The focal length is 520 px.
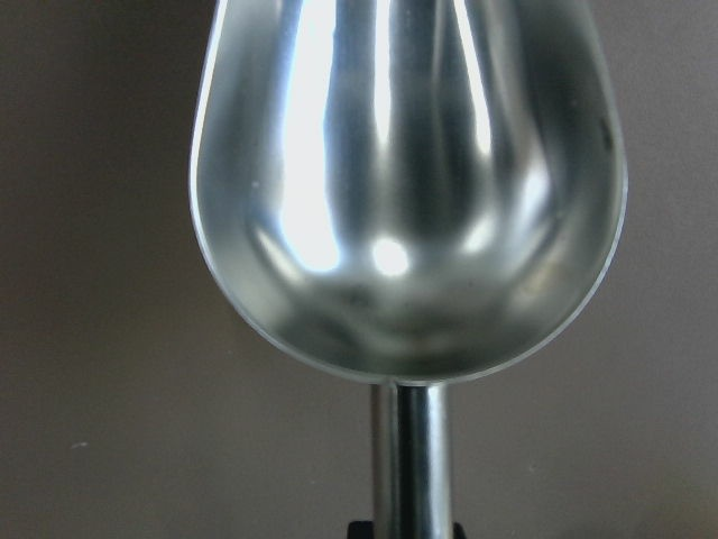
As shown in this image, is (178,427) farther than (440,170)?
Yes

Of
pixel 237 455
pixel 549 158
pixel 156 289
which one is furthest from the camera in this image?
pixel 237 455

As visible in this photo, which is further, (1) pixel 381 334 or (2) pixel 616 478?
(2) pixel 616 478

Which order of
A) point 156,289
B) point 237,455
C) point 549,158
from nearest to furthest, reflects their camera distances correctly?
point 549,158 → point 156,289 → point 237,455

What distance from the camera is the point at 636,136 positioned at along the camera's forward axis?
7.33 inches

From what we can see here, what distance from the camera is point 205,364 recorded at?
0.21 metres

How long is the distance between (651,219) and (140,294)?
195 mm

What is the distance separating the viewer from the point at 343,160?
0.14 m

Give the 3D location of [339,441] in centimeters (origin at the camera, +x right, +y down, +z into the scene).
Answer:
(-0.9, 7.4, 22.2)

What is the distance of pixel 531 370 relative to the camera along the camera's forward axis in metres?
0.21

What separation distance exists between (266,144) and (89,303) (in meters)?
0.11

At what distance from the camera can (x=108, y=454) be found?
0.716ft

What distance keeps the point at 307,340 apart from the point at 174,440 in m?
0.12

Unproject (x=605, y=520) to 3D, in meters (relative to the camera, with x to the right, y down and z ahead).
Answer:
(0.115, 0.119, 0.243)

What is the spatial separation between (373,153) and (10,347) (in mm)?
164

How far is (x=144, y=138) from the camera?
17.9cm

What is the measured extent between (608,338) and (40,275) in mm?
222

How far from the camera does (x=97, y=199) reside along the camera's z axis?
0.18 meters

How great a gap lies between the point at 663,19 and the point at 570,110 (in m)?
0.05

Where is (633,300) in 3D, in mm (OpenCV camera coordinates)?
(109, 13, 207)

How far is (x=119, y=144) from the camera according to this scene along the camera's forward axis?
17.9cm

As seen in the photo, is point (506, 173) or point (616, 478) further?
point (616, 478)

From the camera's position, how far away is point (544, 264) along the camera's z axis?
148 millimetres
